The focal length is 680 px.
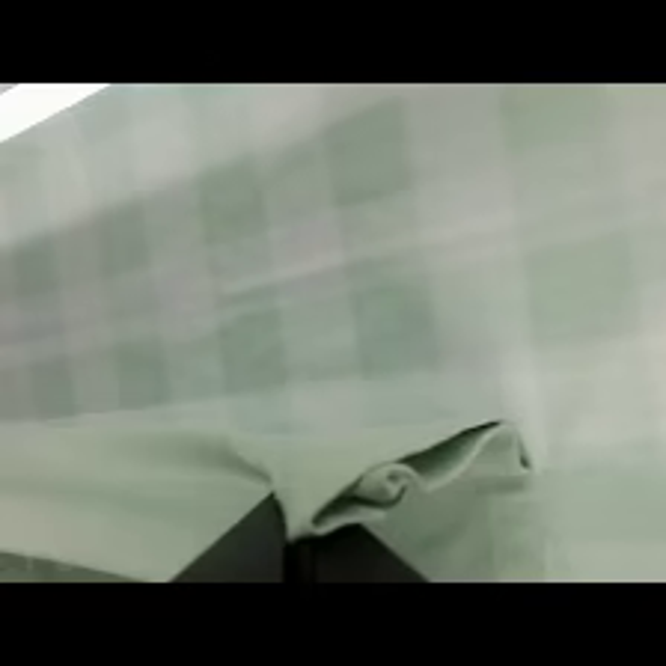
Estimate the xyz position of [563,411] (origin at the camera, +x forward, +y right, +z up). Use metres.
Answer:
(0.274, 0.110, -0.017)

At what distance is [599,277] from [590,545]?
106 mm

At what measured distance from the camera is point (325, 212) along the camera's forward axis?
0.323m

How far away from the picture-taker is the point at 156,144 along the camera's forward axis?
0.375m

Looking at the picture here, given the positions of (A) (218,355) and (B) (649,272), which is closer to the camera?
(B) (649,272)

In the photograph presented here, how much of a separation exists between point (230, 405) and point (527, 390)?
0.506 ft

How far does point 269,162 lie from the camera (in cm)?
33.8

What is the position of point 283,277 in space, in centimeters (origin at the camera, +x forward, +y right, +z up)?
(33.9, -0.3, 4.6)

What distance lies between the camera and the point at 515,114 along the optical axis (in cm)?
27.4

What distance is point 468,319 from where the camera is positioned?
291 mm

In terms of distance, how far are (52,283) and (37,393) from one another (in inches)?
2.90

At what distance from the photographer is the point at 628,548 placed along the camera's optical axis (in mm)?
266

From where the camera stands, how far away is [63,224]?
42.1 centimetres

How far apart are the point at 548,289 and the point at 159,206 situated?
21.4 cm

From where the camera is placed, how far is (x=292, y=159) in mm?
330

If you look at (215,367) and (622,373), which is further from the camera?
(215,367)

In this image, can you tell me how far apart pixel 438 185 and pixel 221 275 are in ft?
0.405

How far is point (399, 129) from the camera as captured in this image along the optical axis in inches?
11.81

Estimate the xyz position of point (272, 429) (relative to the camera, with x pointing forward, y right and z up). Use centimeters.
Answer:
(35.1, -0.9, -3.1)

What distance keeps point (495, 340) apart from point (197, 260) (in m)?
0.165

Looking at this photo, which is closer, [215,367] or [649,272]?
[649,272]
